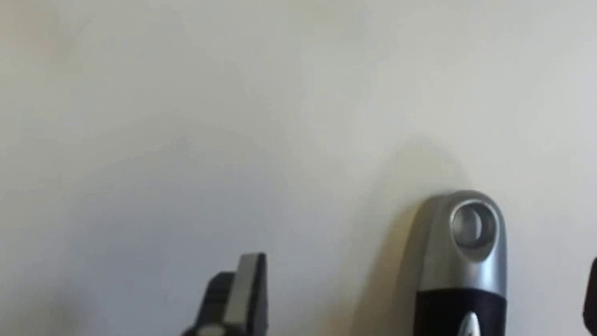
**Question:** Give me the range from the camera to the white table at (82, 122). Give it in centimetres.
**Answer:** 21.4 centimetres

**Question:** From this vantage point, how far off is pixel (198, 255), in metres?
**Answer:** 0.211 metres

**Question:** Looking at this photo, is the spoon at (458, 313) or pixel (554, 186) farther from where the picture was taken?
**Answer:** pixel (554, 186)

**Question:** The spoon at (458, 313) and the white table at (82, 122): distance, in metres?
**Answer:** 0.147 metres

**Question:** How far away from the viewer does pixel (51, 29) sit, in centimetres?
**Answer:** 21.6 centimetres

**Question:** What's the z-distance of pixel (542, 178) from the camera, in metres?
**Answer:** 0.217 metres

